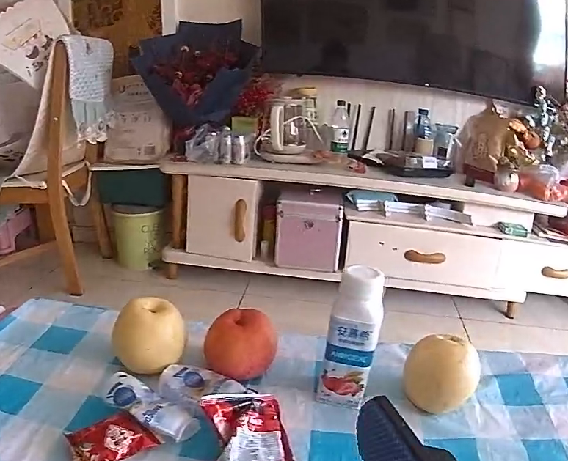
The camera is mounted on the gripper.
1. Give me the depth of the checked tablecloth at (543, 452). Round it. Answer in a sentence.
In this image, the depth of the checked tablecloth at (543, 452) is roughly 0.36 m.
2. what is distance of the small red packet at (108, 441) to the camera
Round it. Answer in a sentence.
The picture puts the small red packet at (108, 441) at a depth of 0.32 m.
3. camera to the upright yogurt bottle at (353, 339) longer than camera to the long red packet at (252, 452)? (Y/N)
Y.
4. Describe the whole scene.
In front, a blue and white checked cloth holds two pale yellow fruits, a reddish one, a white bottle and several packets. Behind it, a white cabinet with wooden handles carries a kettle, bottles and other clutter beneath a large dark screen. A wooden chair and a dark-wrapped bouquet are on the left.
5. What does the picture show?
A living room with fruit, a white bottle and snack packets on a checked tablecloth, facing a TV cabinet.
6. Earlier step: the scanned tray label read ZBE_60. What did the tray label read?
The tray label read ZBE_60.
